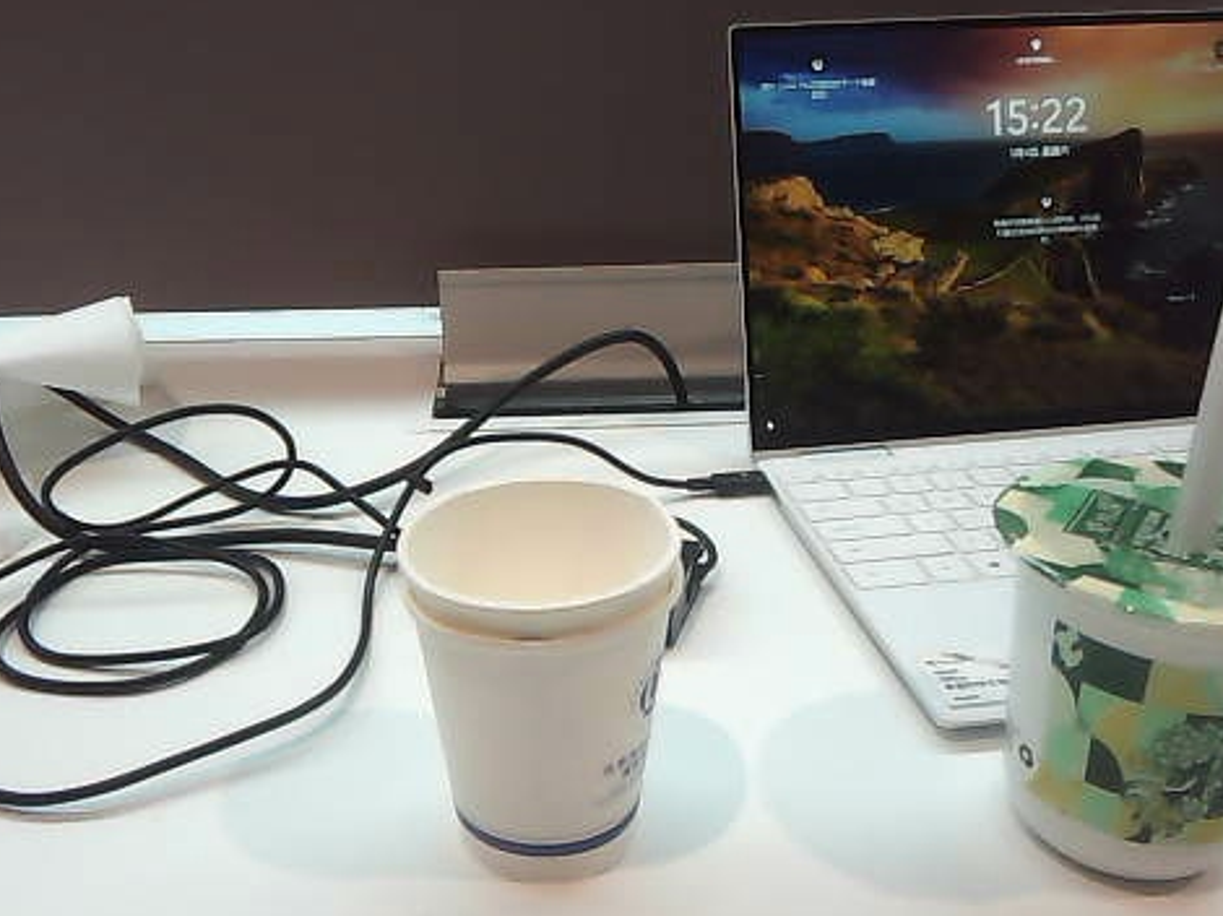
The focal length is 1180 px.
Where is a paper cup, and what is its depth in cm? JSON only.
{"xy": [545, 670], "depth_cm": 28.3}
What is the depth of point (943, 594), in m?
0.44
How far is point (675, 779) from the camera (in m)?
0.36
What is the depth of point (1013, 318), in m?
0.57
